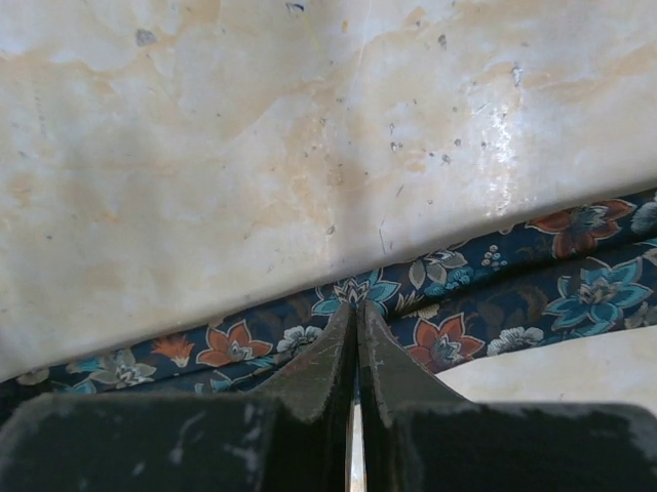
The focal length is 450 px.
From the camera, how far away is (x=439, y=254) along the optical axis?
0.18 metres

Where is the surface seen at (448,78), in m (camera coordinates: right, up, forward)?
(0.045, 0.063, 0.162)

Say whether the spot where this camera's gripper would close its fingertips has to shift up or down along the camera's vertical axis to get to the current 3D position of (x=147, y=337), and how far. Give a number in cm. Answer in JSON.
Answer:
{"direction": "down", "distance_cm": 2.2}

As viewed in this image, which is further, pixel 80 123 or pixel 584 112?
pixel 80 123

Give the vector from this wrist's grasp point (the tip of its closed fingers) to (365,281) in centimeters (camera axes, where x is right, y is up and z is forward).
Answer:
(0.6, 0.6, 4.2)

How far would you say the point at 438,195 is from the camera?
0.580 feet

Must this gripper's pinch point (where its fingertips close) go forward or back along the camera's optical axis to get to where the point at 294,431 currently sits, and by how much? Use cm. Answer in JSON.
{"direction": "back", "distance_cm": 10.7}

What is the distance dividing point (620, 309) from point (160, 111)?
7.90 inches

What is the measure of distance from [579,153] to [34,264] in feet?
0.78

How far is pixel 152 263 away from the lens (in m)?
0.20

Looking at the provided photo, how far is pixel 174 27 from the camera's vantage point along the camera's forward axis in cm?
16.9

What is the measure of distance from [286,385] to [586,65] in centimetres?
15.5

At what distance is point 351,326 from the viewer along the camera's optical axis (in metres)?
0.12

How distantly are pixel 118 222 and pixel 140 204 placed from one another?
0.045 ft

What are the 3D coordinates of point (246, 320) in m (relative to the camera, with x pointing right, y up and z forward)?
(-0.036, -0.034, 0.205)

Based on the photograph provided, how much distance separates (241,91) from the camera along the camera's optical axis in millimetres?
174

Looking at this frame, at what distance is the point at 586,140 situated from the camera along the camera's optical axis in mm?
162

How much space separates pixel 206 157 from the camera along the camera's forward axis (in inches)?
7.26

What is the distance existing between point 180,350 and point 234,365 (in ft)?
0.09

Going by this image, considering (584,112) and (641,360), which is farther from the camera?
(641,360)

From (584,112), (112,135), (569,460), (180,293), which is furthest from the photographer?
(180,293)

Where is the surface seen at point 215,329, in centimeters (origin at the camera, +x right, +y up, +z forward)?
(-5.1, -3.8, 20.9)

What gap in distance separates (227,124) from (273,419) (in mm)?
161

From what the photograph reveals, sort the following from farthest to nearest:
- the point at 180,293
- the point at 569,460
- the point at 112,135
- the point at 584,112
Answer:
the point at 180,293 → the point at 112,135 → the point at 584,112 → the point at 569,460

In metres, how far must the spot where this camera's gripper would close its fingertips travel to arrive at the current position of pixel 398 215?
0.05

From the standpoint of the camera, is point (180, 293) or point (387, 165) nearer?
point (387, 165)

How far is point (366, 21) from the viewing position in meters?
0.16
